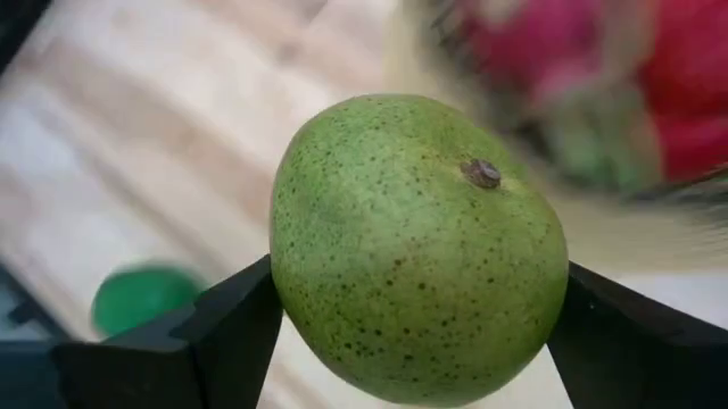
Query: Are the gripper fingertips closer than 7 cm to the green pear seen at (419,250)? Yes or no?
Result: yes
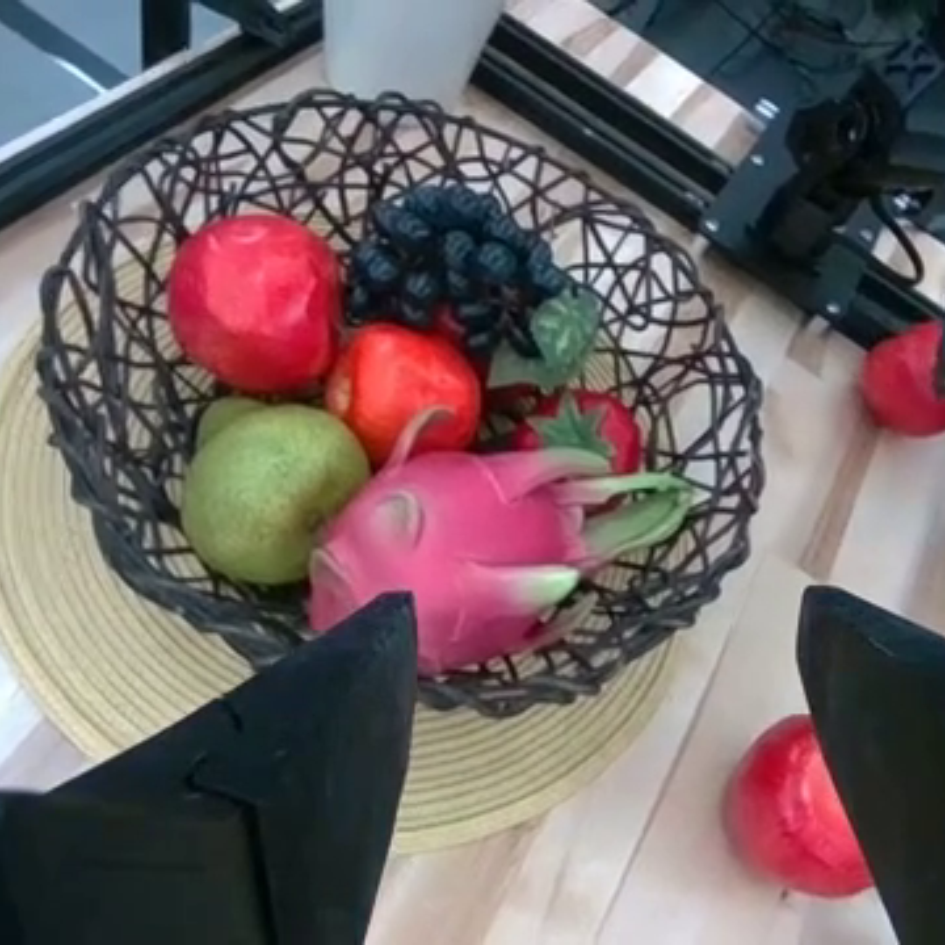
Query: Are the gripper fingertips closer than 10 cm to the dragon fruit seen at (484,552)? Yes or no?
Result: no
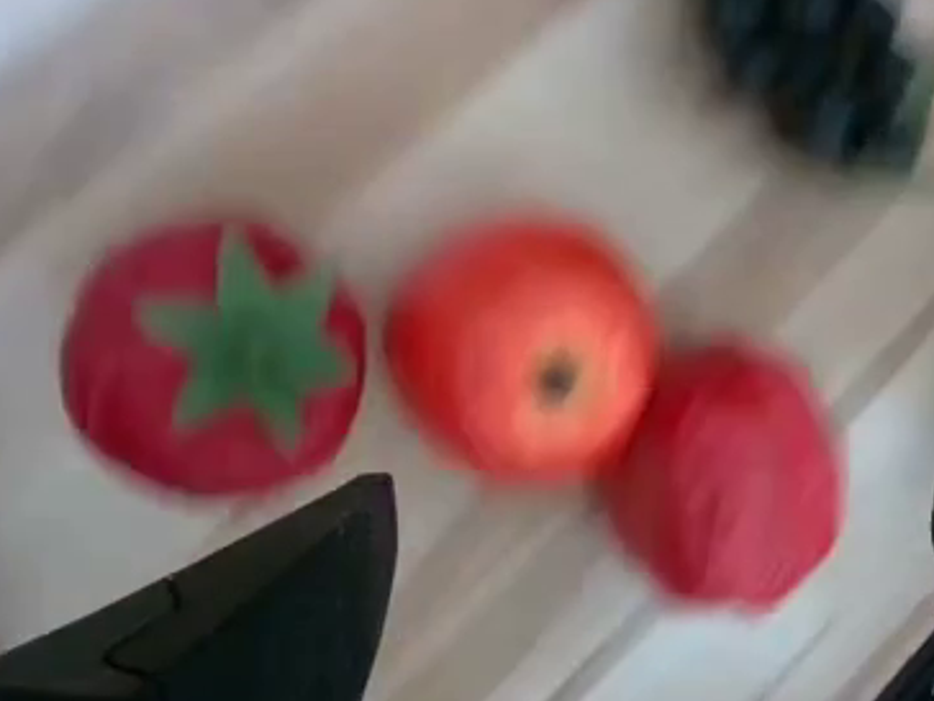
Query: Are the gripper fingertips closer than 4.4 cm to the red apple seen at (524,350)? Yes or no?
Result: no
